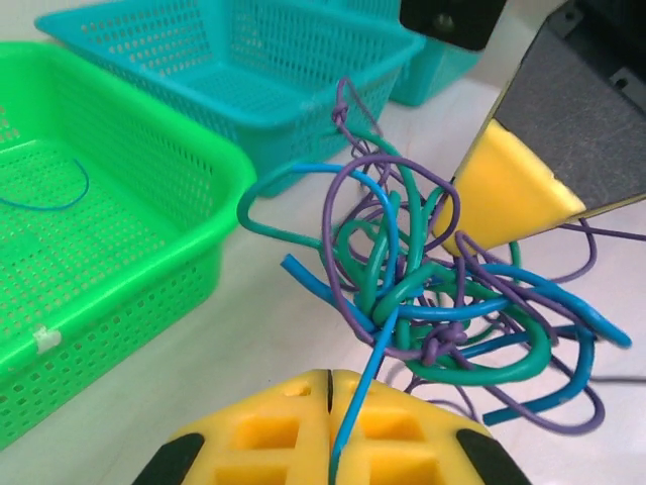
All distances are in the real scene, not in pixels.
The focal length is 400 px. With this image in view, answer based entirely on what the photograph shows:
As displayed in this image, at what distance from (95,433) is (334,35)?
1.501 ft

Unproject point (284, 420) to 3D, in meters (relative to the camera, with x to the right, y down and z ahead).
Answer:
(-0.007, 0.033, 0.072)

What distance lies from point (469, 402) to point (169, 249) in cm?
20.1

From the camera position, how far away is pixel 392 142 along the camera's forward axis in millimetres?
461

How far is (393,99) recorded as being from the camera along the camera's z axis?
528 mm

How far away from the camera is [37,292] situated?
289 mm

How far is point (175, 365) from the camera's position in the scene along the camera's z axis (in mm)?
258

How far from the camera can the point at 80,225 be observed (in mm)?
339

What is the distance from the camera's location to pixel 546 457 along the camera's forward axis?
0.746ft

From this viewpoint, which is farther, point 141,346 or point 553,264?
point 553,264

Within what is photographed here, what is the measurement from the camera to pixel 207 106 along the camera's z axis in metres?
0.294

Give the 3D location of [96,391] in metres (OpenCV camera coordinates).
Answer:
(-0.141, 0.093, 0.244)

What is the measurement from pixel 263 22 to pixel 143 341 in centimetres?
44.9

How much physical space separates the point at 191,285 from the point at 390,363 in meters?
0.141

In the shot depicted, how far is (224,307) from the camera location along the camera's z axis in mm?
292

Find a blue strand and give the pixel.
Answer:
[355,399]

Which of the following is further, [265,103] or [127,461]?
[265,103]

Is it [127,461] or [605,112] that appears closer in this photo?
[605,112]

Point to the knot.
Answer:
(429, 303)
